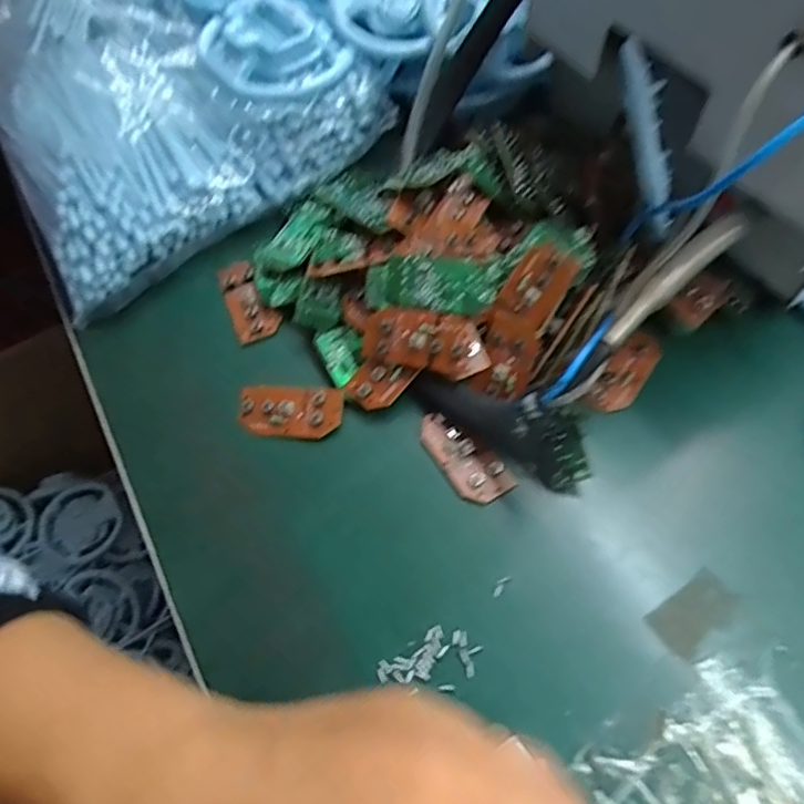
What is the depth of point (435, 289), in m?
0.348
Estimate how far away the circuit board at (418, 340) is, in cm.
35.2
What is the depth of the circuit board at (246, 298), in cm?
40.7
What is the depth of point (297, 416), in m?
0.358
